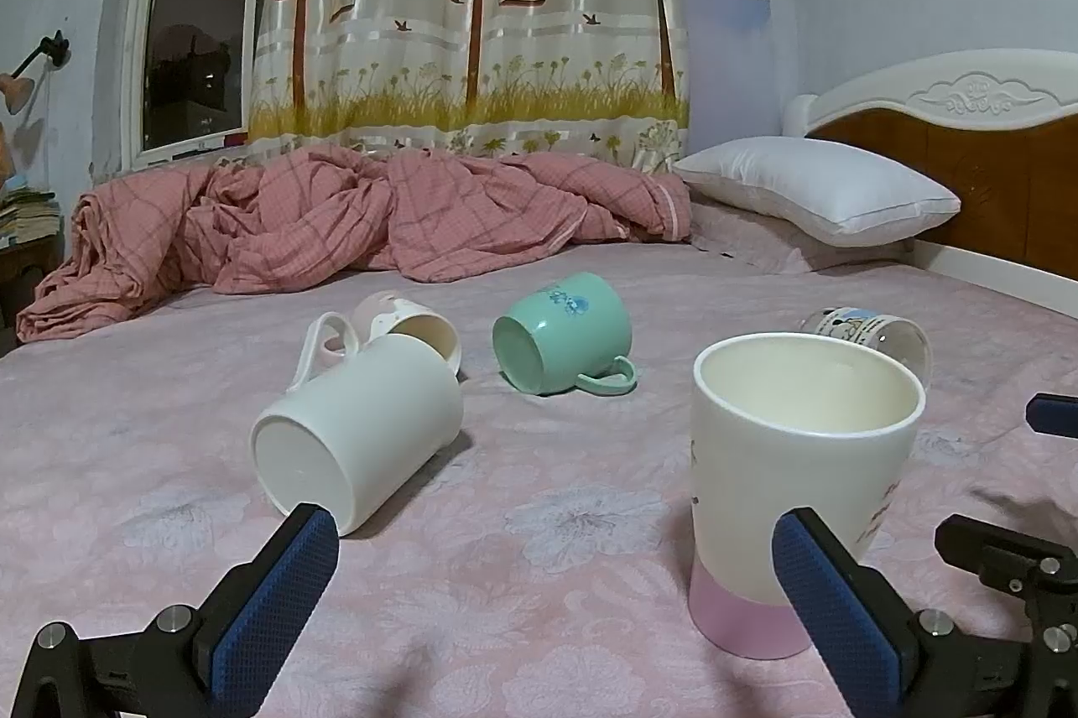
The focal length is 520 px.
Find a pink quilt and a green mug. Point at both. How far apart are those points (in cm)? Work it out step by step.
Pink quilt: pixel (500, 702), depth ≈ 14.7 cm
Green mug: pixel (560, 339), depth ≈ 40.2 cm
Offset in the image plane ≈ 13.5 cm
Depth offset = 40.2 − 14.7 = 25.5 cm
Distance = √(offset in the image plane² + depth offset²) = √(13.5² + 25.5²) = 28.9 cm
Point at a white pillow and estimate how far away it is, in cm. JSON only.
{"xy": [845, 195], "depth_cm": 78.7}
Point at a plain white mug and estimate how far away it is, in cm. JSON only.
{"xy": [355, 429], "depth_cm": 23.5}
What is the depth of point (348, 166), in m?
1.092
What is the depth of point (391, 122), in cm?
118.9
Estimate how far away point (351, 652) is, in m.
0.166
